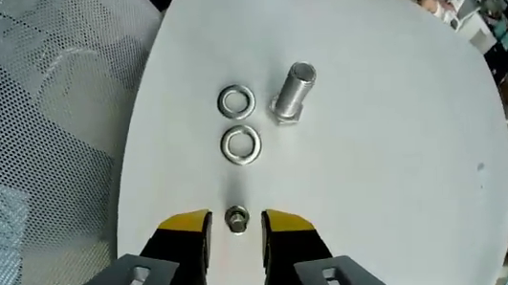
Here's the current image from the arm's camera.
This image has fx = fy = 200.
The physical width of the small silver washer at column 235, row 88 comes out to 3.5cm.
